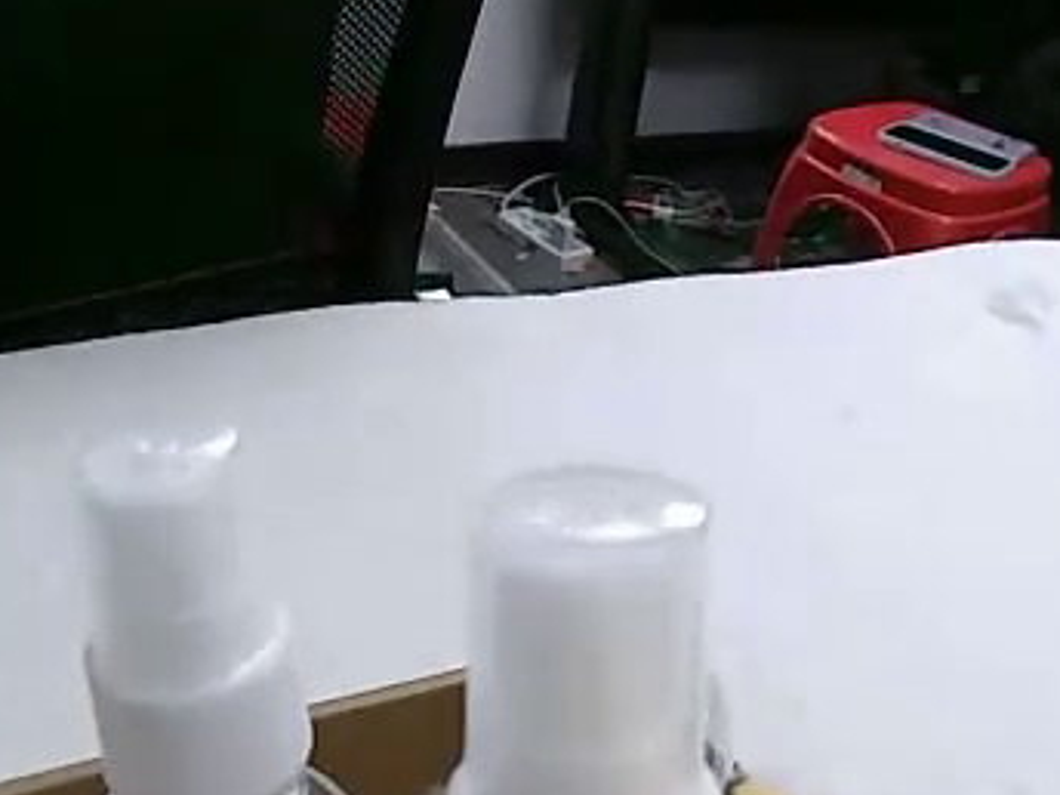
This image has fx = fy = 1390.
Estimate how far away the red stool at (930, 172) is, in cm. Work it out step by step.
Actual size: about 30.6 cm
Endpoints: (779, 190), (1045, 160)
Apparent size = sqrt((1045 - 779)^2 + (190 - 160)^2) = 268 px
Depth = focal length * actual size / apparent size = 1390 * 30.6 / 268 = 158.7 cm
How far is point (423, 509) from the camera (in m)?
0.40
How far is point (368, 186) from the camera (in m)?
0.66
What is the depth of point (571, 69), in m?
2.13
